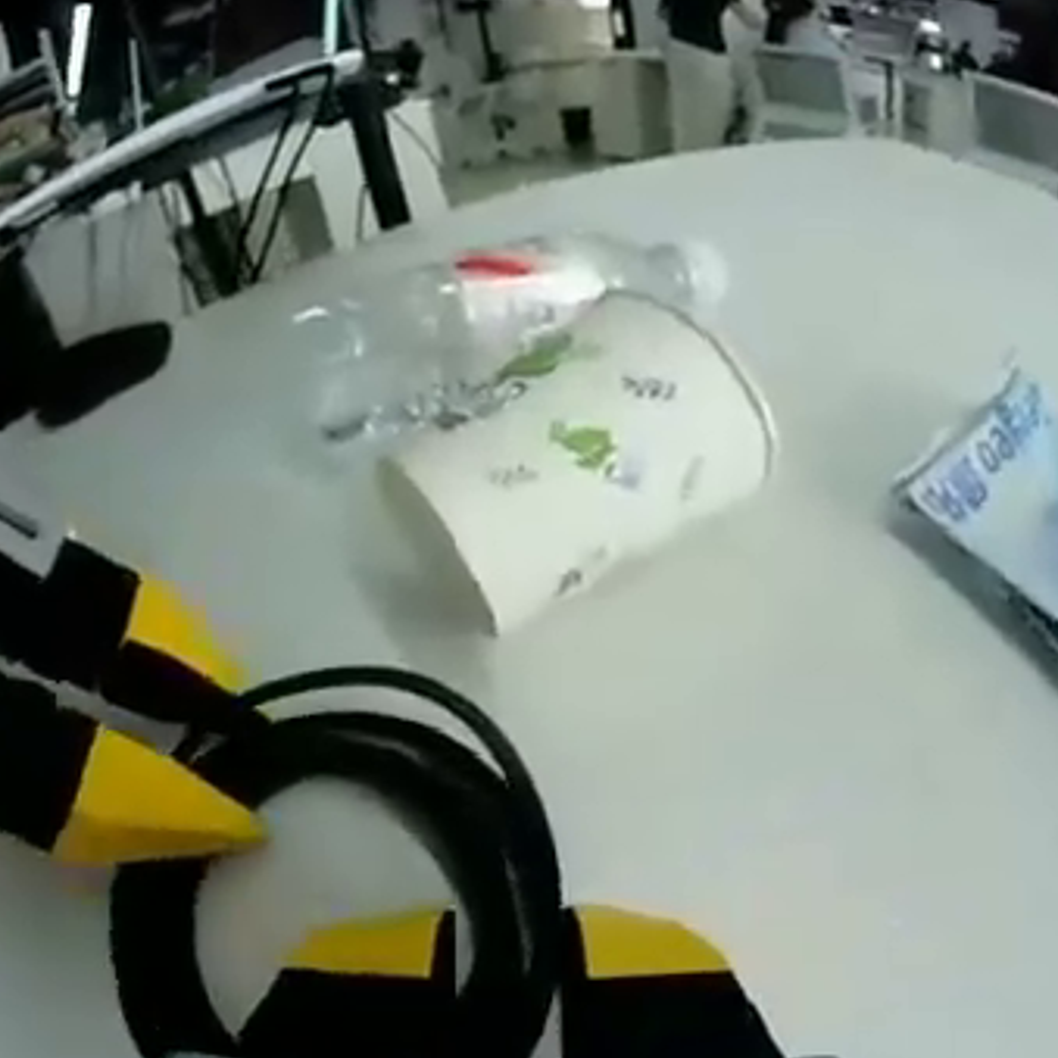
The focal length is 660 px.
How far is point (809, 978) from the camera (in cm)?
10.4
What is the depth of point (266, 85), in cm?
30.0
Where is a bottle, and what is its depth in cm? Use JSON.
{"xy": [410, 351], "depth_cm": 21.4}
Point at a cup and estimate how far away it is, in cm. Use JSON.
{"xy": [638, 429], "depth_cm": 14.0}
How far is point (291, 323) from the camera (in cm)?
35.1
